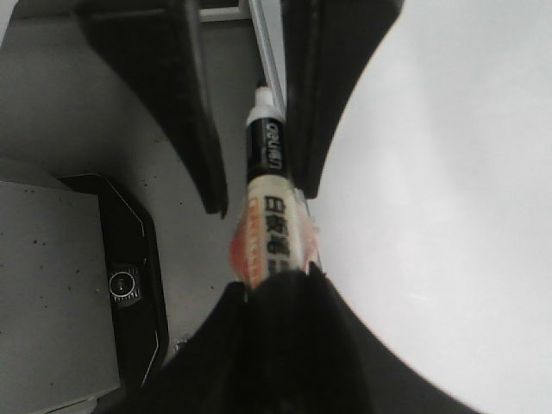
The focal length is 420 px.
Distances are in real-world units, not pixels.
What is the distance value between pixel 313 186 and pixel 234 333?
7.7cm

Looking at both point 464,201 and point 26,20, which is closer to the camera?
point 464,201

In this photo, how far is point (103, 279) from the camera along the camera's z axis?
84.3cm

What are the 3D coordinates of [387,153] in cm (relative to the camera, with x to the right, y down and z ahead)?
(10.1, -3.8, 37.6)

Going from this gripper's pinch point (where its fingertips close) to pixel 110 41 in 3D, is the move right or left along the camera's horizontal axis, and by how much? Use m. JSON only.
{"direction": "left", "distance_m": 0.042}

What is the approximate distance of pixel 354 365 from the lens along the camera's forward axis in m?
0.07

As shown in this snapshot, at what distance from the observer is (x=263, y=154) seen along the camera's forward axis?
0.15m

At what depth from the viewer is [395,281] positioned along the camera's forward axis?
0.37 metres

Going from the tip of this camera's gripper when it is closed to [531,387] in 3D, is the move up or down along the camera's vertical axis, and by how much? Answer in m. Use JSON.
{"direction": "down", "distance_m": 0.100}

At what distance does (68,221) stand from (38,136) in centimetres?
46.9

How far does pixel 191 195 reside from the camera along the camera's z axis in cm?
113.0

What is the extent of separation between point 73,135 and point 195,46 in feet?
3.70

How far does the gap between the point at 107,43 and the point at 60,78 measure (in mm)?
1198

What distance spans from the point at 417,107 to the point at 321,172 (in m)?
0.24

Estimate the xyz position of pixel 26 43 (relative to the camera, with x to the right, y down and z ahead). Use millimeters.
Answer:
(-660, -411, 1145)

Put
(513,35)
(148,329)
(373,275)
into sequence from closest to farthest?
(513,35) → (373,275) → (148,329)

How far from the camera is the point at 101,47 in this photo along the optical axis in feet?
0.34

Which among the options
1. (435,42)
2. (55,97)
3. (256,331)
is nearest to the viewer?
(256,331)

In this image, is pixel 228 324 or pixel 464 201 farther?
pixel 464 201

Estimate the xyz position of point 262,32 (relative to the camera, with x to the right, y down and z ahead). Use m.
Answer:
(-0.012, -0.187, 0.484)

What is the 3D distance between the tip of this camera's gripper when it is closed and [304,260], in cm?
1.7

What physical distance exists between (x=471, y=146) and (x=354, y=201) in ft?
0.38

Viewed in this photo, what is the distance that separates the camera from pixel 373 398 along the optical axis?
0.205ft

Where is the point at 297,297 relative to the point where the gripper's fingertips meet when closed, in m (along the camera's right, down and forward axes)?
(0.003, -0.008, -0.016)

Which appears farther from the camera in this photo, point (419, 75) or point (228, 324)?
point (419, 75)

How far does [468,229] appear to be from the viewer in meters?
0.33

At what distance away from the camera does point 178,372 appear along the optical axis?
0.235 ft
